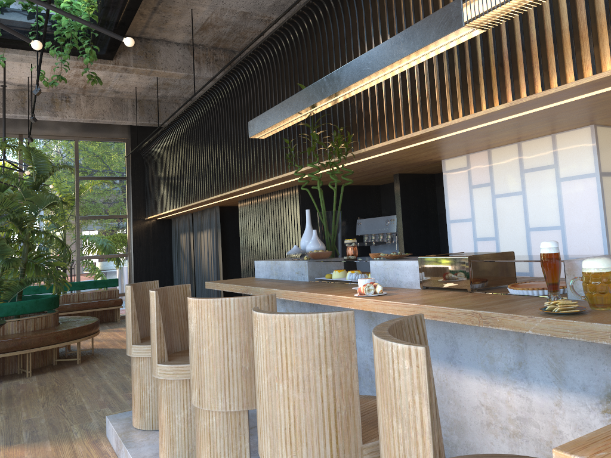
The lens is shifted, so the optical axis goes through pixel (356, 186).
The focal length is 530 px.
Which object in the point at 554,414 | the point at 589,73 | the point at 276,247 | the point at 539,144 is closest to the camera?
the point at 554,414

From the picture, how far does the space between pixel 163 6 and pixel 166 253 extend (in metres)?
6.15

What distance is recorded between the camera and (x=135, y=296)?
3.87m

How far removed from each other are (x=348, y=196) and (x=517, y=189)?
9.44 ft

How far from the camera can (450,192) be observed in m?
4.95

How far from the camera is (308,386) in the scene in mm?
1616

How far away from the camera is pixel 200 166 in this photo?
8.02 m

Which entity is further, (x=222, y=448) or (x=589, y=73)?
(x=589, y=73)

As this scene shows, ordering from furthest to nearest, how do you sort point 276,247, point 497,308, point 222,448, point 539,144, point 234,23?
point 234,23 → point 276,247 → point 539,144 → point 222,448 → point 497,308

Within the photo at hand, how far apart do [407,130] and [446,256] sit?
1.46 m

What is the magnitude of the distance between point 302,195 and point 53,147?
6.94 m

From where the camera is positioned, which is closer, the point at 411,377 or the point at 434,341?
the point at 411,377

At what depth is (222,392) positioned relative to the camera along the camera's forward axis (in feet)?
7.49

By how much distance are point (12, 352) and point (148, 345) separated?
3.51m

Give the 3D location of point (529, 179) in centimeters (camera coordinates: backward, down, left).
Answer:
(-419, -5, -137)

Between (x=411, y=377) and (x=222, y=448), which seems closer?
(x=411, y=377)

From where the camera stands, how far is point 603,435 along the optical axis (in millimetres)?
721

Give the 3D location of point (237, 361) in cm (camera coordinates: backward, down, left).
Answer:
(-229, 76, 51)

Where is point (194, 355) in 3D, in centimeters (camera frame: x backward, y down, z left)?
(-239, 76, 73)

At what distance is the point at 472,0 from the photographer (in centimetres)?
250

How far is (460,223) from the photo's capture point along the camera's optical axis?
484 cm

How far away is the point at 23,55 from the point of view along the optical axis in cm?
686

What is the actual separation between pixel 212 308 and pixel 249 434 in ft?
1.86
